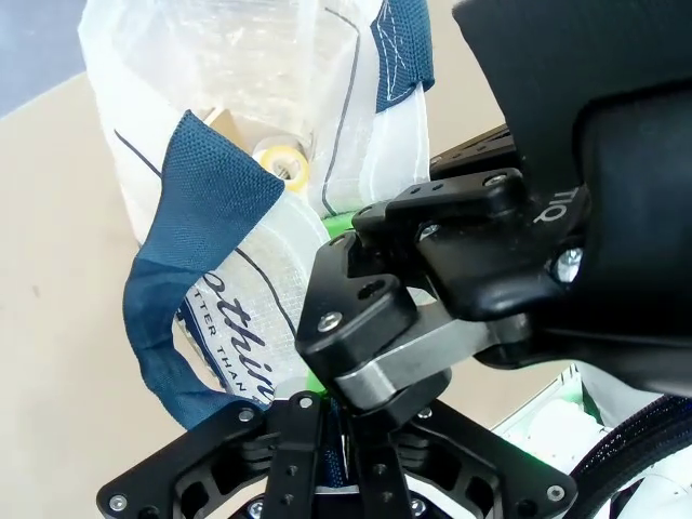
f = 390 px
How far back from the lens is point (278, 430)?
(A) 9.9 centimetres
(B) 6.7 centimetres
A

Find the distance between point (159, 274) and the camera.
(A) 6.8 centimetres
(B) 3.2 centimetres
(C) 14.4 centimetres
C

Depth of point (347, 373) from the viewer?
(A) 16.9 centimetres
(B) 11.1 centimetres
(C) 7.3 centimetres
C

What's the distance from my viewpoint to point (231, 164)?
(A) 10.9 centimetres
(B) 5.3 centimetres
A

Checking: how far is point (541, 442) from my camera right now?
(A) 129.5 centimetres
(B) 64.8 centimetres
B

